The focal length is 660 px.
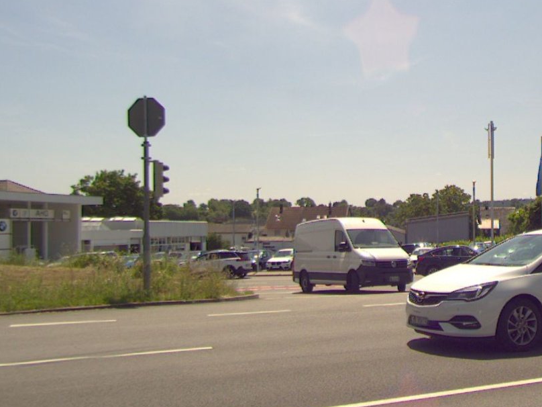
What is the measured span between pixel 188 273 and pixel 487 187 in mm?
42672

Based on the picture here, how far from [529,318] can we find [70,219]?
228 feet

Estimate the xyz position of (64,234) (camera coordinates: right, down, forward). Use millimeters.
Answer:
(-20159, 3043, 73400)

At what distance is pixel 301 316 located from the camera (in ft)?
36.1

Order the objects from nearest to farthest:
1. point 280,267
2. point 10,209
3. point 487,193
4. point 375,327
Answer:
point 375,327, point 280,267, point 487,193, point 10,209

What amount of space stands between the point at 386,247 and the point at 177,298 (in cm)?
803

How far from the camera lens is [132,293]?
50.2 ft

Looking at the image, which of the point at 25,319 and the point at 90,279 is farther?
the point at 90,279

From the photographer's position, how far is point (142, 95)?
56.0 ft

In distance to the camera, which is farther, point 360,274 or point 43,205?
point 43,205

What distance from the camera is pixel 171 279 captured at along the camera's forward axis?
58.0 ft

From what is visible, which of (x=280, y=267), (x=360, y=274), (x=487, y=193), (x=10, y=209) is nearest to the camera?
(x=360, y=274)

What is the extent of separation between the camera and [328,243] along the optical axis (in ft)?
75.3

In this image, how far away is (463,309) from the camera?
25.8 ft

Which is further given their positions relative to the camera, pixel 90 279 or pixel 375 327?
pixel 90 279

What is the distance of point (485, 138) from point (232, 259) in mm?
27304

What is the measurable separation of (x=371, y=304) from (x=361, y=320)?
2.19 metres

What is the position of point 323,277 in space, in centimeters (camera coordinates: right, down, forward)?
(185, 249, 2319)

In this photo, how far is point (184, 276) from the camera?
1703cm

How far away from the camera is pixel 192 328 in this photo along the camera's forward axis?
9.93m

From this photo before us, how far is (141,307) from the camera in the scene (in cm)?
1313

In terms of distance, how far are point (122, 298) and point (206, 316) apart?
4.17 meters

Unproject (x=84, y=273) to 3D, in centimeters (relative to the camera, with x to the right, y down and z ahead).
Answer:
(-478, 179, 1919)
